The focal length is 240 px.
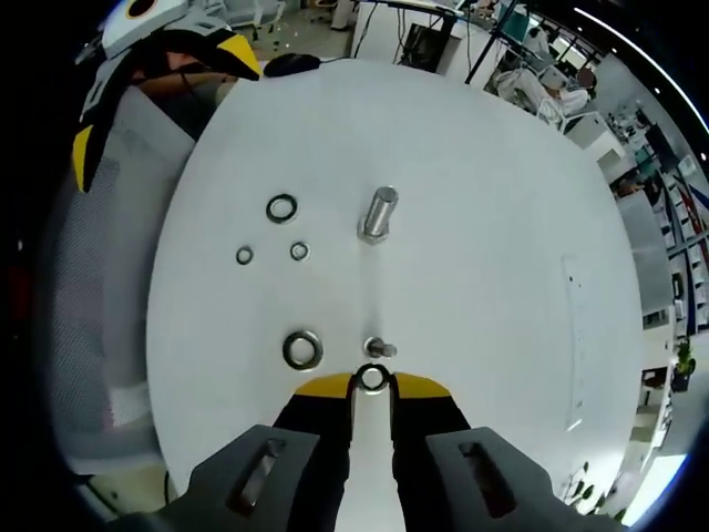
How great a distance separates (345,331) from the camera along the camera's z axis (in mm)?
205

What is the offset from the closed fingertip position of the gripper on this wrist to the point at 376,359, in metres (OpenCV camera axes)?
(0.007, 0.018, 0.077)

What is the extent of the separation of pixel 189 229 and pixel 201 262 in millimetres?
45

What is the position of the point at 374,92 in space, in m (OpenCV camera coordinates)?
(0.019, -0.302, 0.313)

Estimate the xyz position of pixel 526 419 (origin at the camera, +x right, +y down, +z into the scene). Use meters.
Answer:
(0.210, 0.191, 0.202)

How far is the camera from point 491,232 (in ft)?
0.861

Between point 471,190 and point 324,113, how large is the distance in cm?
23.2

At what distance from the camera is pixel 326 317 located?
0.206 meters

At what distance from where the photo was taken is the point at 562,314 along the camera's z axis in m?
0.251

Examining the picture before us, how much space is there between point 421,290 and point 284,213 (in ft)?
0.523

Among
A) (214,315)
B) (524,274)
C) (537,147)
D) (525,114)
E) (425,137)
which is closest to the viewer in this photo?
(214,315)

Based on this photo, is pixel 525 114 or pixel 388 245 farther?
pixel 525 114

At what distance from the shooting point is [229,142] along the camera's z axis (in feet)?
0.806

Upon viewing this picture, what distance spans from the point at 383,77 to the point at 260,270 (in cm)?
41.7

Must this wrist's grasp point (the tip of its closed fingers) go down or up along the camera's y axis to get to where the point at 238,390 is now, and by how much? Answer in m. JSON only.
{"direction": "down", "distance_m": 0.048}

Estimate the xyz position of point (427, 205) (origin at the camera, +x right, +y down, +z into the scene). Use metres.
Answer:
(0.073, -0.075, 0.256)

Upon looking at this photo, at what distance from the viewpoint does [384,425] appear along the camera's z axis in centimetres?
18.5

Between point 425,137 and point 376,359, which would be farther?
point 425,137

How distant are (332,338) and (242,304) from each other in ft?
0.298

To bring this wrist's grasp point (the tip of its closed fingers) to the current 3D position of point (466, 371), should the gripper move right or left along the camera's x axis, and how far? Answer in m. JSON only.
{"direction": "right", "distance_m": 0.102}

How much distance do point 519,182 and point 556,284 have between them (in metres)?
0.174

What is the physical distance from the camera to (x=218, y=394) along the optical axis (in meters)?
0.169

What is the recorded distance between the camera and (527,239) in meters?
0.272

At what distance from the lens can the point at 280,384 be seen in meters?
0.183

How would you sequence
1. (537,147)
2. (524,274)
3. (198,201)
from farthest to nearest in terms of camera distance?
1. (537,147)
2. (524,274)
3. (198,201)

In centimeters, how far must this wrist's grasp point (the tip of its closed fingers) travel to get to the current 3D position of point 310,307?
10.0

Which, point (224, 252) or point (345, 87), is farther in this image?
point (345, 87)
